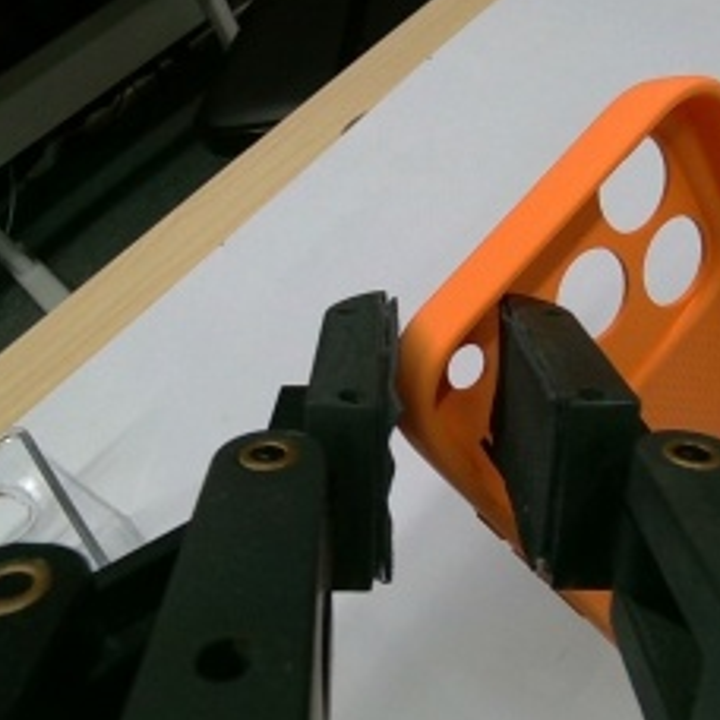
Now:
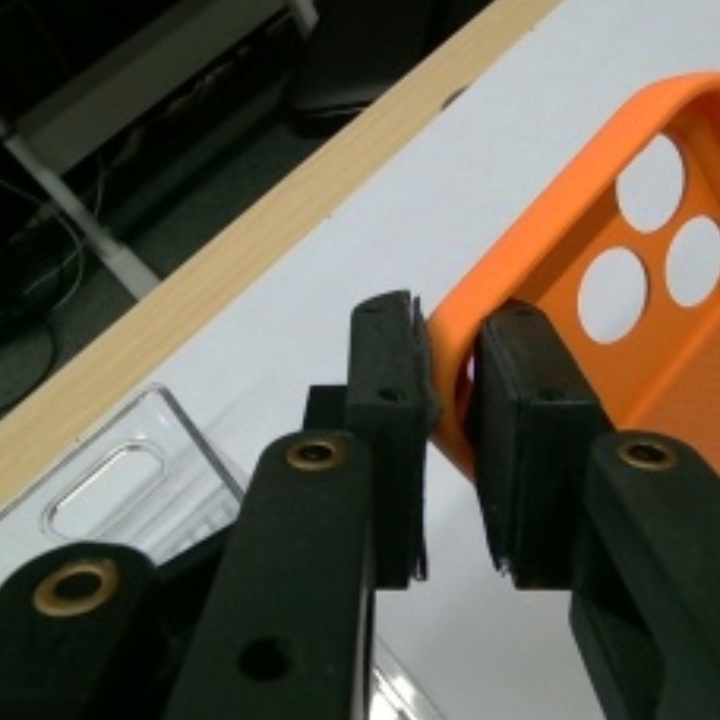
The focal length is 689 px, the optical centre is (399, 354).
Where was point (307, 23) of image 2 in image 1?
[228, 38]
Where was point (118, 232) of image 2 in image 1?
[32, 248]
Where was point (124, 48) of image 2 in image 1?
[36, 59]
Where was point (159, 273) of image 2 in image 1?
[72, 289]
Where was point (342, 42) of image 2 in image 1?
[259, 59]
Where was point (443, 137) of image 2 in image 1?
[340, 163]
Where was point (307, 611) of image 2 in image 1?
on the gripper
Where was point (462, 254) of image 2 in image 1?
[353, 283]
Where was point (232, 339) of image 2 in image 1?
[118, 371]
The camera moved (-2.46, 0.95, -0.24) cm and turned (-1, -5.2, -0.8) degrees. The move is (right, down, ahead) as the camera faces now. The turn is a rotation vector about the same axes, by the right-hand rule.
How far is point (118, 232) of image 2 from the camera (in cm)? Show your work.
Match in image 1: (32, 248)
Lens distortion: small
Corrected for the turn = (32, 248) rotated by (1, 5.2, 0.8) degrees = (109, 236)
Disparity in x = 109 - 118 = -9 px, too small to triangulate
Depth by eye ≈ 177.6 cm
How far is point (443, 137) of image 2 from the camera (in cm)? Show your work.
Match in image 1: (340, 163)
Lens distortion: small
Corrected for the turn = (340, 163) rotated by (1, 5.2, 0.8) degrees = (405, 150)
Disparity in x = 405 - 443 = -38 px
Pixels from centre = 405 - 399 = 6 px
Depth = (focal length * move right - pixels from centre * move ahead) / disparity = (689 * (-2.46) - 6 * (-0.24)) / (-38) = (-1694.94 - (-1.44)) / (-38) = -1693.5 / (-38) = 44.6 cm
